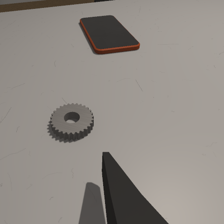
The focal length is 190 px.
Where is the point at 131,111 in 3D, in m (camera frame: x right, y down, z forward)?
(0.019, -0.001, 0.201)

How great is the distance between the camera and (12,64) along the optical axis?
255 millimetres

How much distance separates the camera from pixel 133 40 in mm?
308

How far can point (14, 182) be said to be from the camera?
0.443 ft

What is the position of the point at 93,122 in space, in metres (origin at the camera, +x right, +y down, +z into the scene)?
(-0.018, 0.010, 0.178)

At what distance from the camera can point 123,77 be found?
0.807ft

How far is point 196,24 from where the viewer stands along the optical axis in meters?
0.387

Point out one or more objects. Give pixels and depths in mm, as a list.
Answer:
- gear (71, 128): 166 mm
- phone (108, 35): 320 mm

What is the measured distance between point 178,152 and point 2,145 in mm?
150

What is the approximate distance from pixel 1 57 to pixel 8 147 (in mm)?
177

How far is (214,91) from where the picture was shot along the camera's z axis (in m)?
0.235

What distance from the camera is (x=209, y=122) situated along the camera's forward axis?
0.197 meters

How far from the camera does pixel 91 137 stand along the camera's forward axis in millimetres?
172
